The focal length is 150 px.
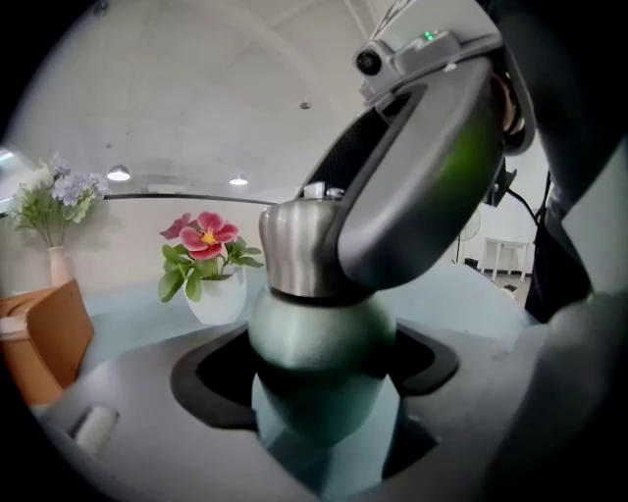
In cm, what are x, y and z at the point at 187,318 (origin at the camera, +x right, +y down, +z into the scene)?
(-19.3, 10.3, 17.0)

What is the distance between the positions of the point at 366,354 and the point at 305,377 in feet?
0.114

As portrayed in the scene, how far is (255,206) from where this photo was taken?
24.85 inches

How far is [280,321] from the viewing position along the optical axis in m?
0.070

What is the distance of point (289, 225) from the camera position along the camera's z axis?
0.204ft

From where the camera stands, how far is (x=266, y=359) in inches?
2.74

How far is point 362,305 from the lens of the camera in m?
0.069

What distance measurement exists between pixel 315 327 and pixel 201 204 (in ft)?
1.886

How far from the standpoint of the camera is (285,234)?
64 mm

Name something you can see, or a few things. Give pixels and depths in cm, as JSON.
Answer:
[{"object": "green travel cup", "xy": [316, 339], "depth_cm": 6.4}]

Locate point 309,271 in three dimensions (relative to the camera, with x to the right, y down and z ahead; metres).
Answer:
(-0.003, 0.009, 0.066)

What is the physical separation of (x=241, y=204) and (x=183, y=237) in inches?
20.51

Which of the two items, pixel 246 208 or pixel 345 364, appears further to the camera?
pixel 246 208

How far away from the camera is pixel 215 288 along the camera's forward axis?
0.496ft

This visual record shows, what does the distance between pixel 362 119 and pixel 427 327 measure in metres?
0.143

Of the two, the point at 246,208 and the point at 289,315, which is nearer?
the point at 289,315

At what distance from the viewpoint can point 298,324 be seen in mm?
67

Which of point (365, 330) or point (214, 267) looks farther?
point (214, 267)
